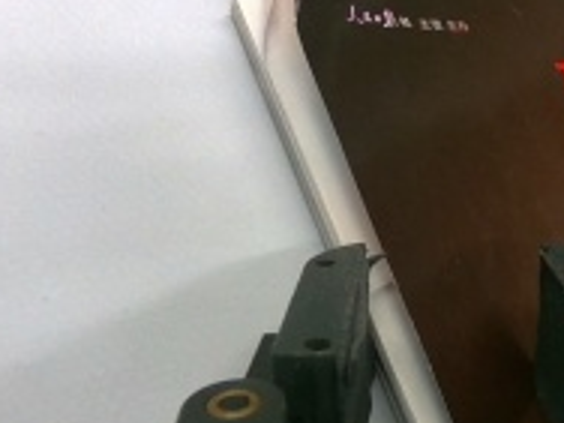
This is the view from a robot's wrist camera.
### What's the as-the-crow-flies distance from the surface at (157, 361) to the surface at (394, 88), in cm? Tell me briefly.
distance from the surface at (157, 361) to the surface at (394, 88) is roughly 6.7 centimetres

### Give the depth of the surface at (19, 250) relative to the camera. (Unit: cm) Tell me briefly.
The surface at (19, 250) lies at roughly 11.3 centimetres from the camera.

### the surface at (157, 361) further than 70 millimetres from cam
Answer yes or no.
Yes.

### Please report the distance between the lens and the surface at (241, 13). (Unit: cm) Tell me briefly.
The depth of the surface at (241, 13) is 14.7 centimetres.

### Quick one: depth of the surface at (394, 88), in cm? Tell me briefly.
The surface at (394, 88) sits 12.8 centimetres from the camera.

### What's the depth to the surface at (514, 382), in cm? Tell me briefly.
The z-distance from the camera to the surface at (514, 382) is 9.3 centimetres.

